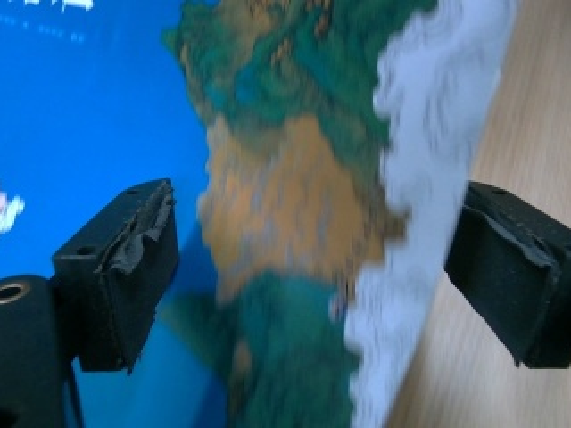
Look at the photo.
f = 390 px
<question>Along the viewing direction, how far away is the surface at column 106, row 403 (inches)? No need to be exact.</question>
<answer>4</answer>
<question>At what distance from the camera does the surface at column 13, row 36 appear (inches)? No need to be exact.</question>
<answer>6</answer>
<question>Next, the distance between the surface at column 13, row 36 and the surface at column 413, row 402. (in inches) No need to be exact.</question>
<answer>8</answer>
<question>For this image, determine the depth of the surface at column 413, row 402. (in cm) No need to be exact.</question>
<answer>11</answer>
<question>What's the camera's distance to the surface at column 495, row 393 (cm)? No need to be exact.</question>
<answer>11</answer>
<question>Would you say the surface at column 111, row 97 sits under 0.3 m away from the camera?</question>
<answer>yes</answer>
